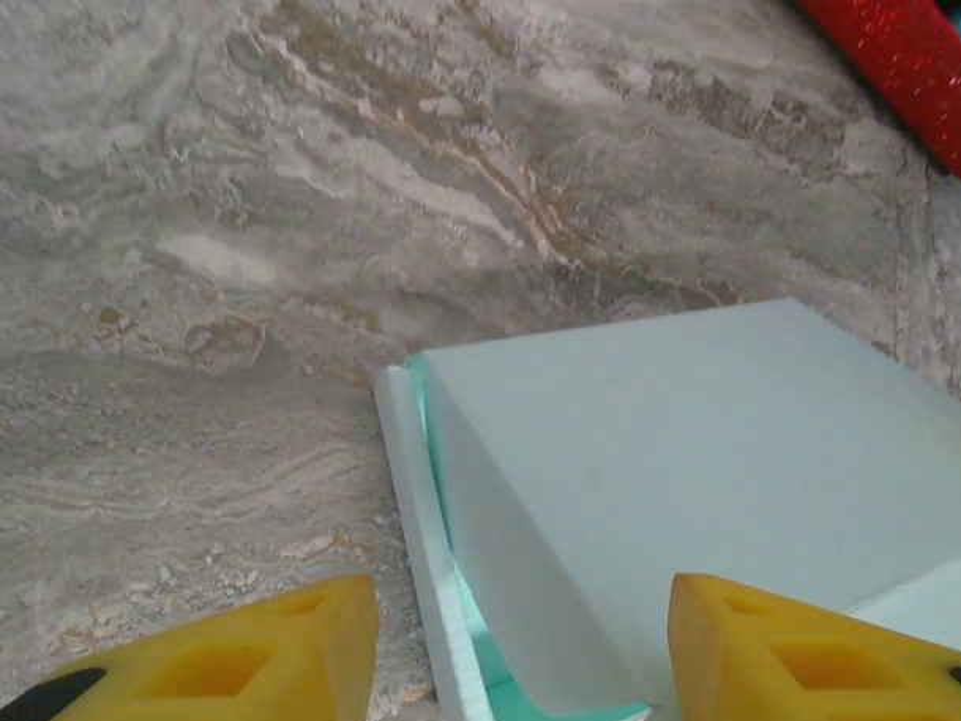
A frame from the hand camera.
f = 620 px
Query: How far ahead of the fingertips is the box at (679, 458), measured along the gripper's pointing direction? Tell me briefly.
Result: 2.2 inches from the fingertips.
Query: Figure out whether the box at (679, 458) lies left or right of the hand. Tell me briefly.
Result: From what I can see, right.
